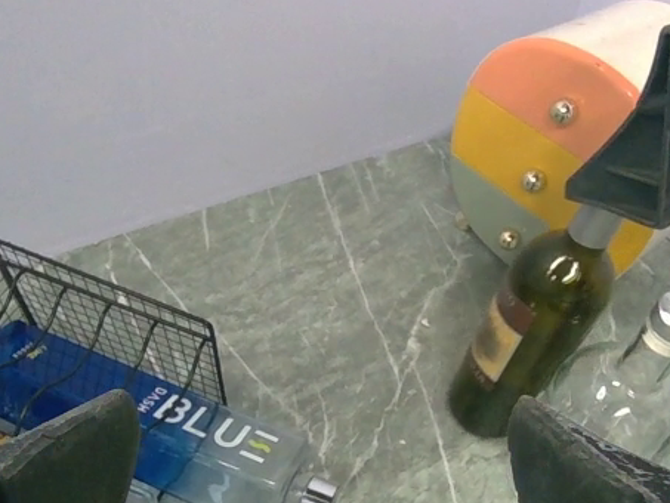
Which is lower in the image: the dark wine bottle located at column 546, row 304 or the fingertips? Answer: the fingertips
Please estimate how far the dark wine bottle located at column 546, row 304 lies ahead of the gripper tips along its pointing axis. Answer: 21.2 cm
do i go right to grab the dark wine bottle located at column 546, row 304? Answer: yes
